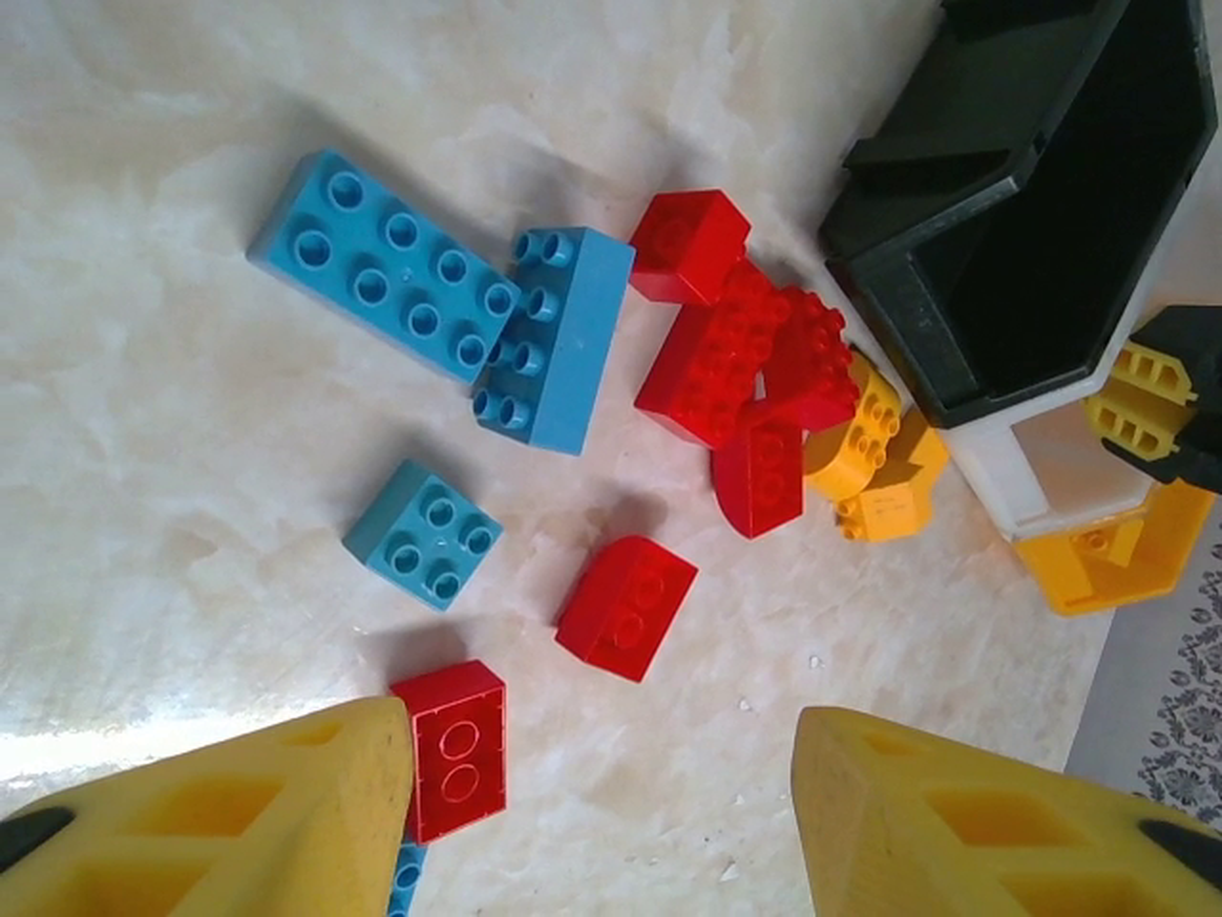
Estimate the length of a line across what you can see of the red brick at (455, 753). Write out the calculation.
True span ~ 5.2 cm
Edge pixels: (446, 667), (463, 827)
Span in the image = sqrt((463 - 446)**2 + (827 - 667)**2) = 161 px
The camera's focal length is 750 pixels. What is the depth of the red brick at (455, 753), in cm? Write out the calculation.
Depth = focal length * true span / span in the image = 750 * 5.2 / 161 = 24.2 cm
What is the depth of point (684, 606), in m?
0.316
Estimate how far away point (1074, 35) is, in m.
0.270
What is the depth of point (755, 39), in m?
0.270
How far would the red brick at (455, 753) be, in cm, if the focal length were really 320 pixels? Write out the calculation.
Depth = focal length * true span / span in the image = 320 * 5.2 / 161 = 10.3 cm
